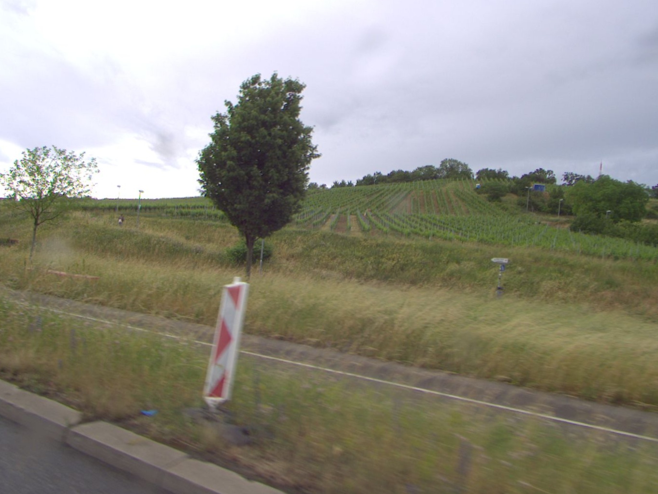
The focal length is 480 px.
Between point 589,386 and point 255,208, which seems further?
point 255,208

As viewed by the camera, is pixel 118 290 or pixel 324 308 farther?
pixel 118 290

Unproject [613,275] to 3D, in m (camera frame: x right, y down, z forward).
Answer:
(18.98, 1.83, 32.64)

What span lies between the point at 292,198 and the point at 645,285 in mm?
26528

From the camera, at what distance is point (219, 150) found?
1481 cm

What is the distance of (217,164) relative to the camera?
584 inches

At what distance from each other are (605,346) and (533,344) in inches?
83.2

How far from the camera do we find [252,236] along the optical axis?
1596 cm

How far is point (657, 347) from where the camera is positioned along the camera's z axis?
30.6 feet

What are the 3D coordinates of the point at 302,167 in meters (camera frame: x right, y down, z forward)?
(-0.90, -2.55, 16.05)

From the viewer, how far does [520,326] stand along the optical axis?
35.6 ft

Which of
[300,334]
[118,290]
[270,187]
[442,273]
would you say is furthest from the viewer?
[442,273]

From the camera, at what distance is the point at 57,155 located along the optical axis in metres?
21.5

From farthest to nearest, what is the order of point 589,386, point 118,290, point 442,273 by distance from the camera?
1. point 442,273
2. point 118,290
3. point 589,386

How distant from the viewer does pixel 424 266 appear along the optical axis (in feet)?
114

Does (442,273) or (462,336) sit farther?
(442,273)

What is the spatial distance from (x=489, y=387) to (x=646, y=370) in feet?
9.79

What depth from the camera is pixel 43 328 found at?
6.03 meters

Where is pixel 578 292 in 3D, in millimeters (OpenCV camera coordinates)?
(15067, 2655, 29316)

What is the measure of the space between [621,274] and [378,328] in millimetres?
27759

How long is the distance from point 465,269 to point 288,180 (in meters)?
20.7

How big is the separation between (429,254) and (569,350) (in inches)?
1098

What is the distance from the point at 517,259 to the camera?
34.0m
